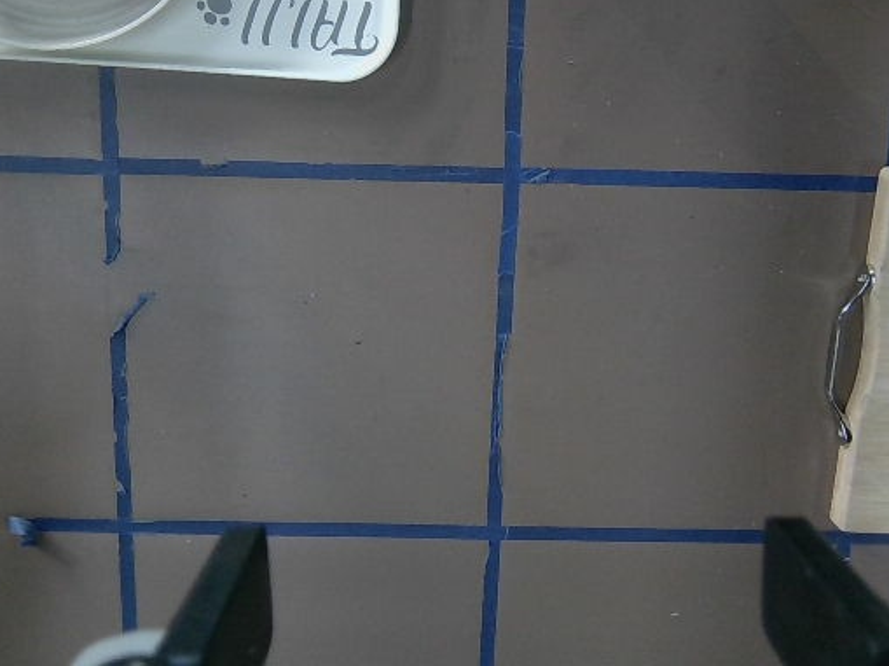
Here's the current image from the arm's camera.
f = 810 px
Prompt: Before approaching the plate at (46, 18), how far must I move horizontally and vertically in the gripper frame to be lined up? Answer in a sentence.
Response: To center the plate at (46, 18) on the tool axis, the gripper moves 251 millimeters to the left and 156 millimeters up.

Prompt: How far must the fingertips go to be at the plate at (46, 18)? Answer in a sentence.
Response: From the end effector fingertips to the plate at (46, 18) it is 447 millimeters.

